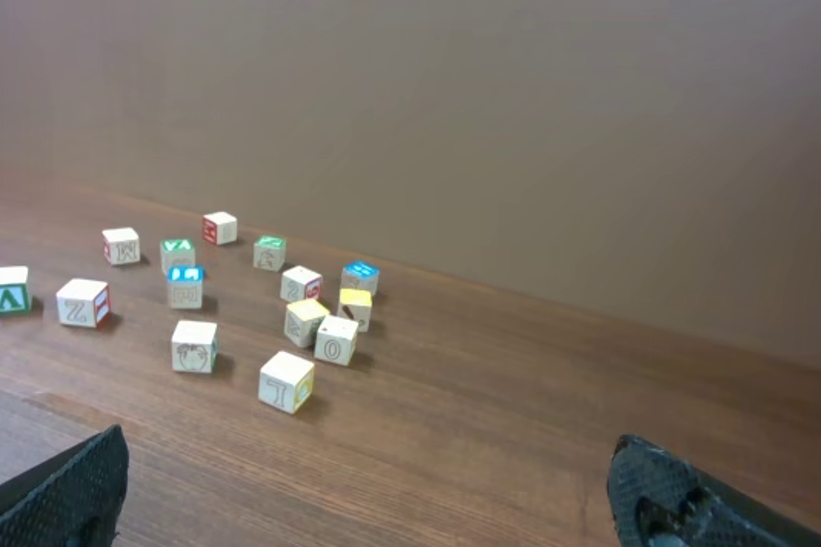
Suppose the photo fades out column by column, beginning on the left. Is the cream oval-marked cube @ <283, 386> gone before the middle of the picture? -> Yes.
Suppose the image were accidentally flipped left-to-right. On which side of centre would the cream oval-marked cube @ <283, 386> then be, left or right? -> Right.
